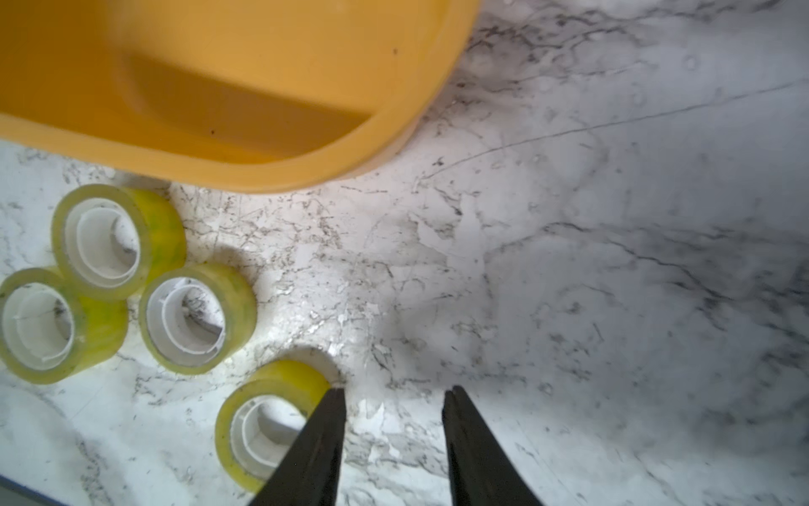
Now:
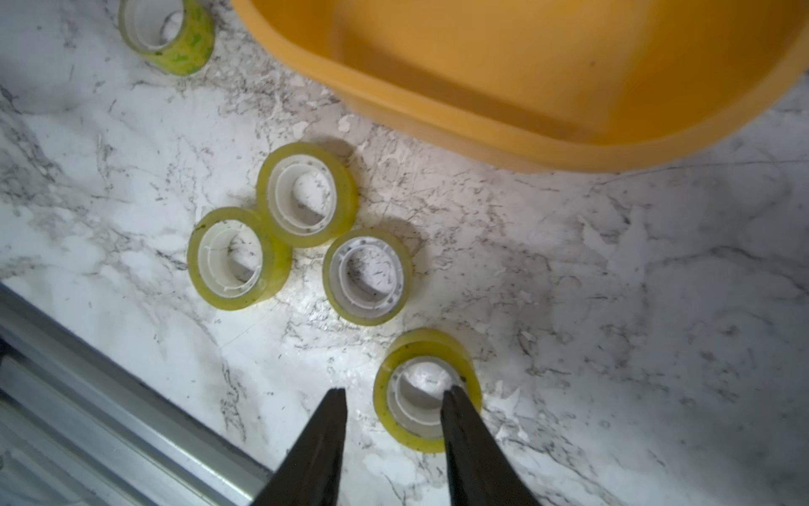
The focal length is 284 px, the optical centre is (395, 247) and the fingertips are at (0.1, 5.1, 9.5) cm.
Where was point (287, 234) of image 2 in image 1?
[95, 288]
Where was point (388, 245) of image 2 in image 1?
[202, 282]
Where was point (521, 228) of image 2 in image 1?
[356, 237]
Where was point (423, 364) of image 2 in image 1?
[268, 402]
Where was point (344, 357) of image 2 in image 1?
[201, 405]
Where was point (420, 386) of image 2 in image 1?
[283, 421]
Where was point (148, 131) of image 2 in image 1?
out of view
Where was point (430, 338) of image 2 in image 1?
[269, 375]
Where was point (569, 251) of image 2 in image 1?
[408, 253]
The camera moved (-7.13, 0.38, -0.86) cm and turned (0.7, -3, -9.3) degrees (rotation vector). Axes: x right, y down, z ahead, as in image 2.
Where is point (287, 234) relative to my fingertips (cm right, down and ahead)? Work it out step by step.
Match in image 1: (95, 288)
Lens distortion: small
With the camera's turn undone = (95, 288) rotated by (-0.7, 3, 9.3) degrees = (122, 244)
Parallax in x = 122 - 287 = -165 px
Pixels from centre = 122 - 395 = -273 px
Depth = (focal length * move right - pixels from centre * move ahead) / parallax = (284 * (-7.13) - (-273) * (-0.86)) / (-165) = (-2024.92 - 234.78) / (-165) = -2259.7 / (-165) = 13.7 cm
Right of the camera = (x - centre x) * depth / focal length = (287 - 395) * 13.7 / 284 = -5.2 cm
Down from the camera = (y - centre y) * depth / focal length = (234 - 247) * 13.7 / 284 = -0.6 cm
From the fingertips = (right, down, depth) - fingertips = (-5.2, -0.6, 13.7) - (0.1, 5.1, 9.5) = (-5.3, -5.7, 4.2) cm
Would the fingertips close on that exact spot? no
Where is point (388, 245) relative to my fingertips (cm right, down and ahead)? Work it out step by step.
Match in image 1: (202, 282)
Lens distortion: small
With the camera's turn undone = (202, 282) rotated by (-0.7, 3, 9.3) degrees = (220, 255)
Parallax in x = 220 - 388 = -168 px
Pixels from centre = 220 - 395 = -175 px
Depth = (focal length * move right - pixels from centre * move ahead) / parallax = (284 * (-7.13) - (-175) * (-0.86)) / (-168) = (-2024.92 - 150.5) / (-168) = -2175.42 / (-168) = 12.9 cm
Right of the camera = (x - centre x) * depth / focal length = (388 - 395) * 12.9 / 284 = -0.3 cm
Down from the camera = (y - centre y) * depth / focal length = (245 - 247) * 12.9 / 284 = -0.1 cm
From the fingertips = (right, down, depth) - fingertips = (-0.3, -0.1, 12.9) - (0.1, 5.1, 9.5) = (-0.4, -5.2, 3.4) cm
Would the fingertips close on that exact spot? no
